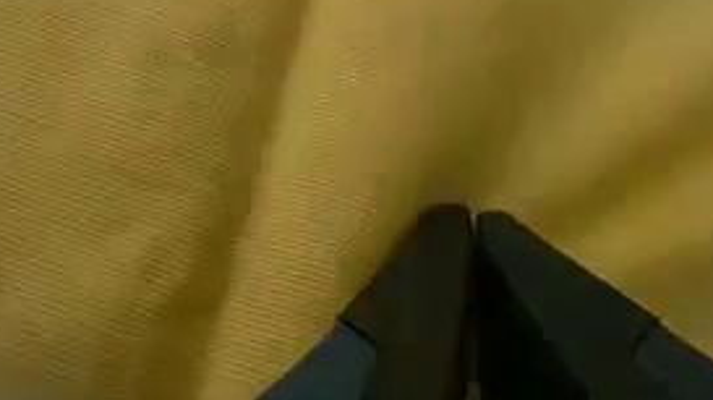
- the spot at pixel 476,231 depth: 9.9 centimeters
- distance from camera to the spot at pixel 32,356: 9.6 centimeters
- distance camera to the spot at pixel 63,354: 9.6 centimeters
